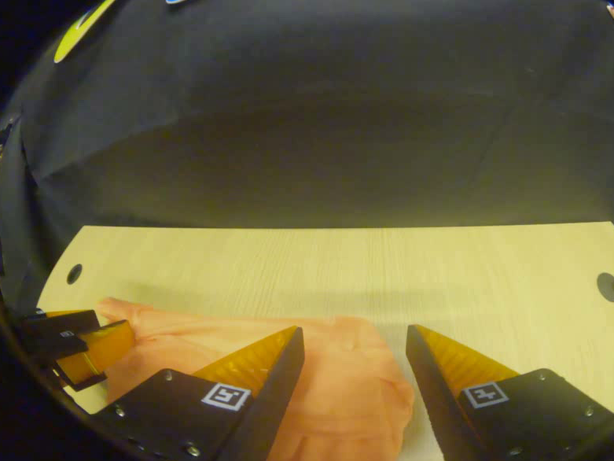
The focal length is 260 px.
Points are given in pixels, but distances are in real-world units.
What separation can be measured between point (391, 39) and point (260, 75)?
113mm

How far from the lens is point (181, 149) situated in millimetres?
248

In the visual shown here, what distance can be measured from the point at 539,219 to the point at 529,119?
0.589 ft

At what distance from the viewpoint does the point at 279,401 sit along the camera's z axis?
90 millimetres

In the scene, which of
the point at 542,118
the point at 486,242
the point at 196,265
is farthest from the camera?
the point at 196,265

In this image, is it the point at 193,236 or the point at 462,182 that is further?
the point at 193,236

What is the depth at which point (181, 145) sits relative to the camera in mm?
243

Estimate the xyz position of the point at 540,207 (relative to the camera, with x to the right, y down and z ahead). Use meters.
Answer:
(0.290, -0.033, 0.215)

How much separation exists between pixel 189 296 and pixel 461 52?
0.413 metres

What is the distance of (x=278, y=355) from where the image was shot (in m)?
0.113

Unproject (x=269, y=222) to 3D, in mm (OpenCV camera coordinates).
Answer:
(-49, -12, 321)

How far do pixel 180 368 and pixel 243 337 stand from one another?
0.291 ft

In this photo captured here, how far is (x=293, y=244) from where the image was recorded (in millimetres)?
343

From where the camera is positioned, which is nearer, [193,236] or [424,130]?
[424,130]

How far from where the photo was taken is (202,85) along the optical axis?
18.8 cm

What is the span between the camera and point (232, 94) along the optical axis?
0.635 feet

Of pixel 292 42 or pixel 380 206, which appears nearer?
pixel 292 42

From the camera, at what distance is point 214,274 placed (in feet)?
1.056

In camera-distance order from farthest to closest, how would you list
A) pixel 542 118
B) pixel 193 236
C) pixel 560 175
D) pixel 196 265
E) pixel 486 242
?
pixel 193 236 → pixel 196 265 → pixel 486 242 → pixel 560 175 → pixel 542 118

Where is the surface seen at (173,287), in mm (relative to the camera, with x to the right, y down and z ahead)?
(-192, 89, 312)

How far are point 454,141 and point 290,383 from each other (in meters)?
0.248

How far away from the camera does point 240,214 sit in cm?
31.5

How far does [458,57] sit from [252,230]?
1.168 feet
